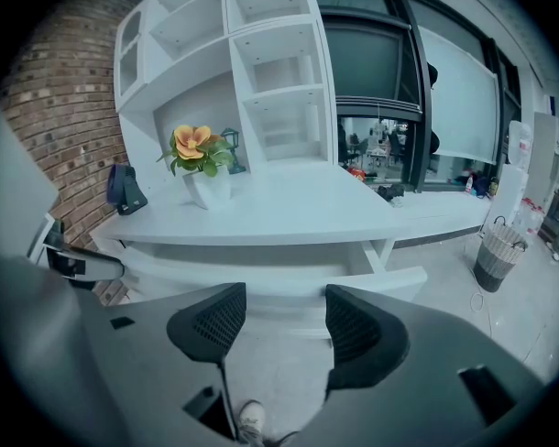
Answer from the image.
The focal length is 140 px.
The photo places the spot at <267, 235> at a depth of 0.147 metres.
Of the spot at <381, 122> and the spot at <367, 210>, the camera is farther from the spot at <381, 122>.
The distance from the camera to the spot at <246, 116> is 0.383 metres.
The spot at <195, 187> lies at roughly 0.201 metres from the camera.
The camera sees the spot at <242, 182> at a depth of 0.370 metres.
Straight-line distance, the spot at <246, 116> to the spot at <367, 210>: 0.461 metres.
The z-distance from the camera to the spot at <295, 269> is 0.256 metres.
